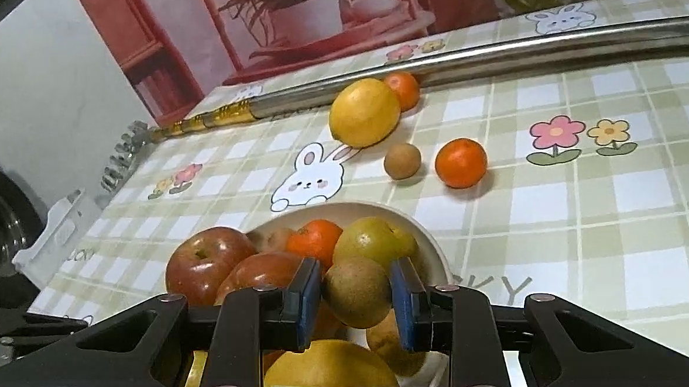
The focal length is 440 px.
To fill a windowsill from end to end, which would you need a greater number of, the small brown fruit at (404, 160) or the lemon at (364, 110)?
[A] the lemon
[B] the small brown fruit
B

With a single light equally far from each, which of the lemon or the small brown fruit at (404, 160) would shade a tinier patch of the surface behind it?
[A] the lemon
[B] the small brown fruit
B

